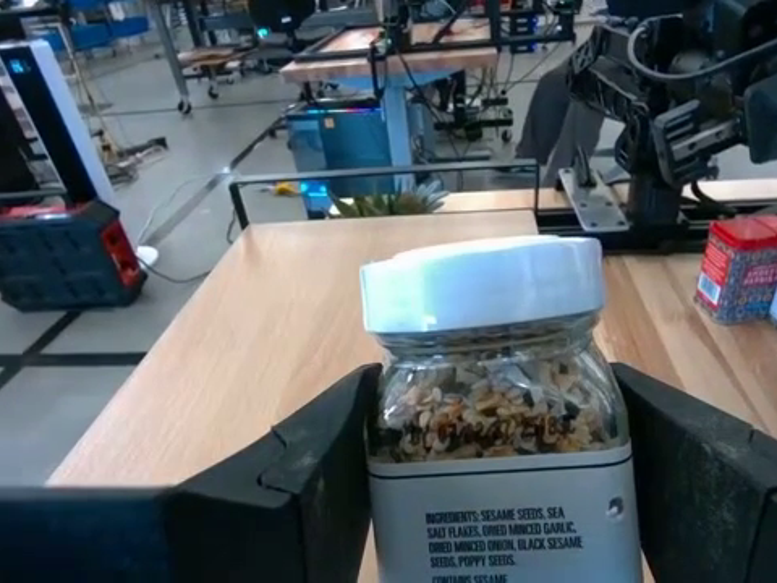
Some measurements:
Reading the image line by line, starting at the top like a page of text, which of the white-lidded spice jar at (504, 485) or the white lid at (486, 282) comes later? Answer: the white-lidded spice jar
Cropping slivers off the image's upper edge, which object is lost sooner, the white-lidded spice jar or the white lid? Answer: the white lid
